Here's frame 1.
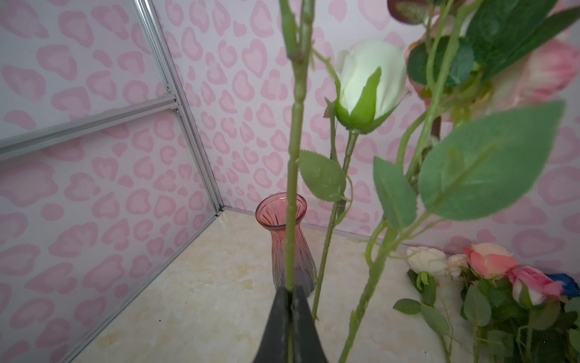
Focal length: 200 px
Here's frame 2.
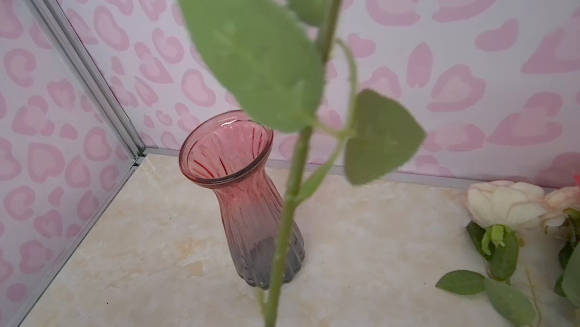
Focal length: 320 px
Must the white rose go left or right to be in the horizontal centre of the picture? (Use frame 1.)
left
